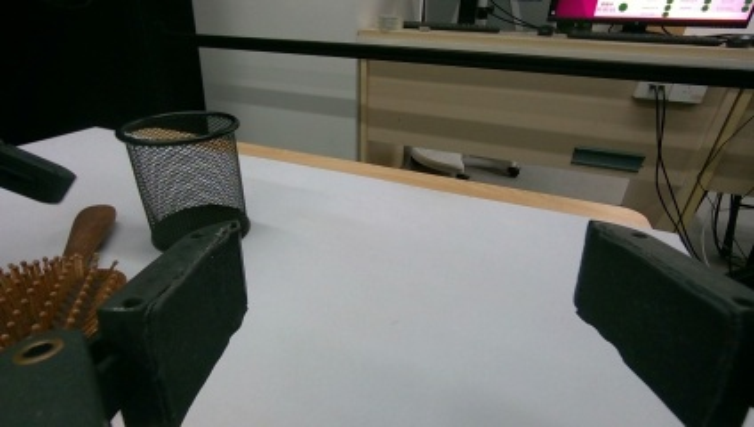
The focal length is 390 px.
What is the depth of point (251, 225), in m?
0.362
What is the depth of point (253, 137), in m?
1.758
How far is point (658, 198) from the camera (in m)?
1.307
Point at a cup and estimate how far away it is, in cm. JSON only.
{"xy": [182, 148], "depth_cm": 27.5}
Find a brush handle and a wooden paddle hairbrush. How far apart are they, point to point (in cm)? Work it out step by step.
Brush handle: at (95, 217), depth ≈ 32.8 cm
Wooden paddle hairbrush: at (56, 289), depth ≈ 21.9 cm
Offset across the image ≈ 6.9 cm
Depth offset = 32.8 - 21.9 = 10.9 cm
Distance = sqrt(offset across the image^2 + depth offset^2) = sqrt(6.9^2 + 10.9^2) = 12.9 cm
